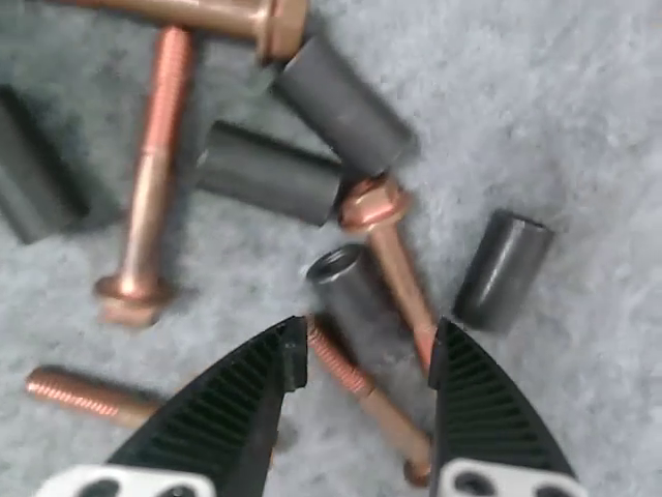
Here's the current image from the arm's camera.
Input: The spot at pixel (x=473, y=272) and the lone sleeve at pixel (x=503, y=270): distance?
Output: About 0.9 centimetres.
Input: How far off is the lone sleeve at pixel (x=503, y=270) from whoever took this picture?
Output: About 13.5 centimetres.
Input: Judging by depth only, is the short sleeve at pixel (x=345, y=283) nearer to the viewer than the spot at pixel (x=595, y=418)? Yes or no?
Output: Yes.
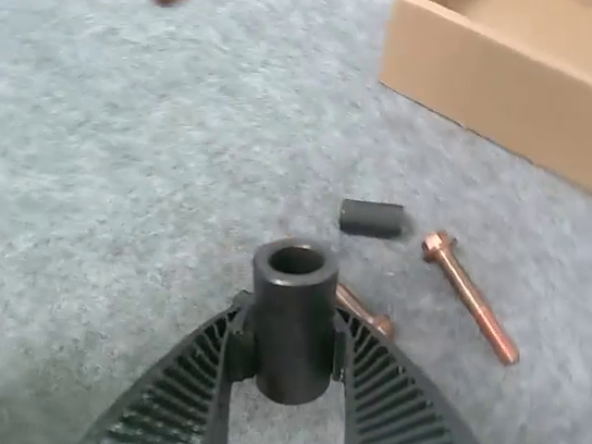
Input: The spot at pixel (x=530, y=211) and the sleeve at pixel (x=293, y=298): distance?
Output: About 23.4 centimetres.
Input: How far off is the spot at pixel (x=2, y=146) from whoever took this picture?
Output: About 30.8 centimetres.
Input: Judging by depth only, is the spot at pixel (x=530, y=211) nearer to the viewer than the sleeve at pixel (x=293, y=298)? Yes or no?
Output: No.
